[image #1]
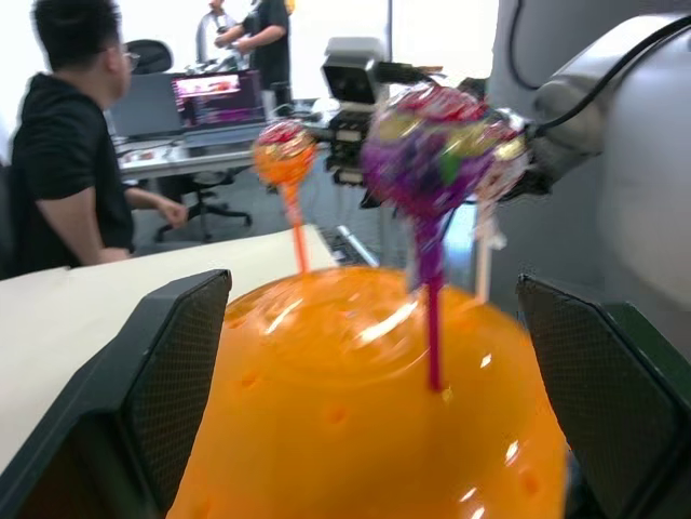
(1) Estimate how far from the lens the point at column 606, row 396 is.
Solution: About 6.9 cm
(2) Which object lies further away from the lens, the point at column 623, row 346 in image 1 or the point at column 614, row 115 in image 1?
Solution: The point at column 614, row 115 in image 1
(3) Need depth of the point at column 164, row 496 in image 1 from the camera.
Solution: About 6.7 cm
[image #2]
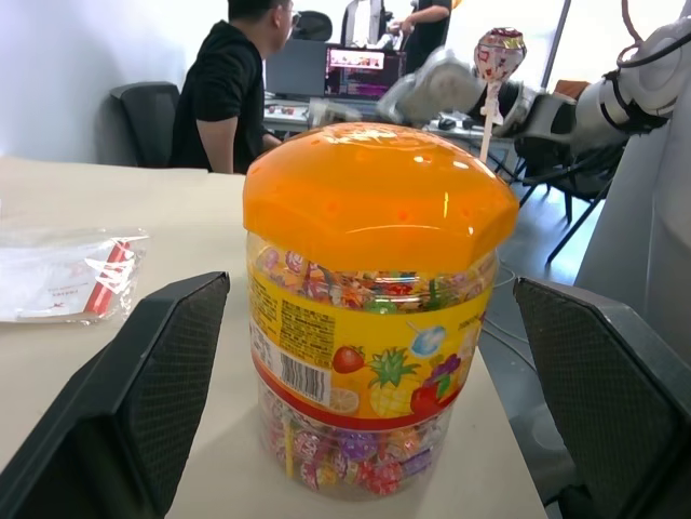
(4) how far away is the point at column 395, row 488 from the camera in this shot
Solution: About 24.4 cm
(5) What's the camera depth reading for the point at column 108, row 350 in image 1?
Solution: About 6.4 cm
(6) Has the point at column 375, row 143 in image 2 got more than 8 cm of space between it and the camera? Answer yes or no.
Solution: Yes
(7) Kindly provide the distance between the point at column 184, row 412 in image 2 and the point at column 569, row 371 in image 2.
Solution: About 7.1 cm
